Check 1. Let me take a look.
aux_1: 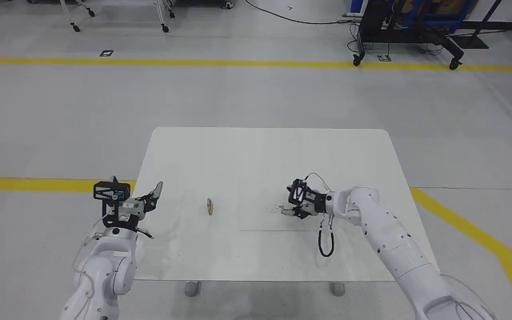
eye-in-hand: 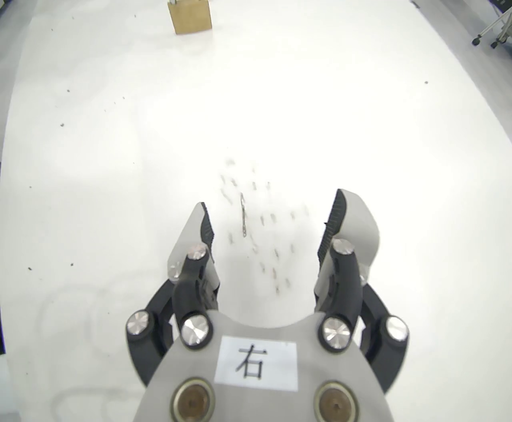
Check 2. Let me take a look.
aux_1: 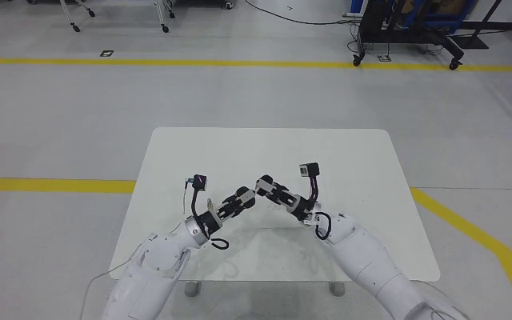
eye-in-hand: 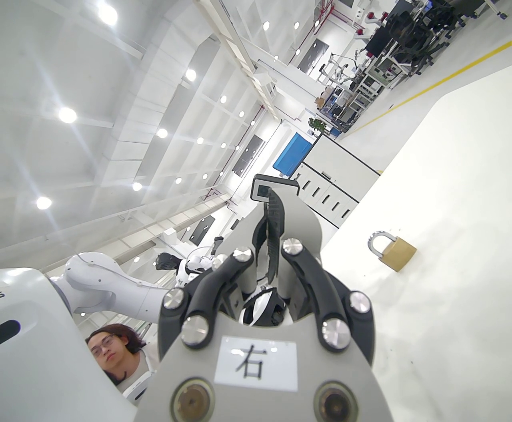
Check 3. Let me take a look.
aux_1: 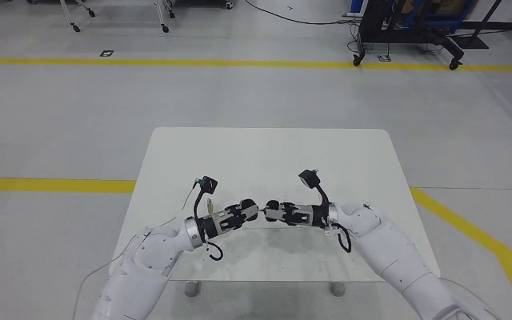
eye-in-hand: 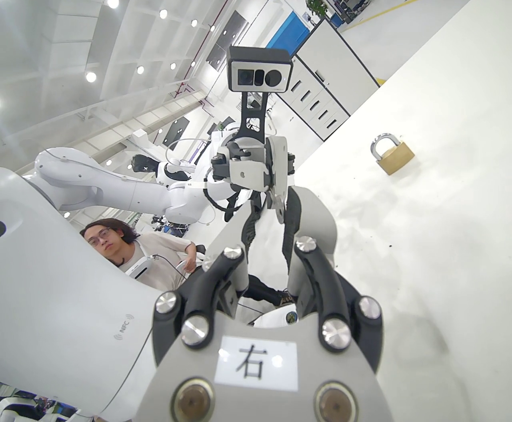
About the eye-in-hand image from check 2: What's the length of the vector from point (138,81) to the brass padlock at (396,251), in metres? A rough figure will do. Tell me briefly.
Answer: I get 3.88 m.
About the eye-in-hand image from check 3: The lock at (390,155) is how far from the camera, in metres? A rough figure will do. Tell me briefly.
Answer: Somewhere near 0.27 m.
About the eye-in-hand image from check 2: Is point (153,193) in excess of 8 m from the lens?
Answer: no
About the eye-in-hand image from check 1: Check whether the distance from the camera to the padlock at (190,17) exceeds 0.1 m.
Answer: yes
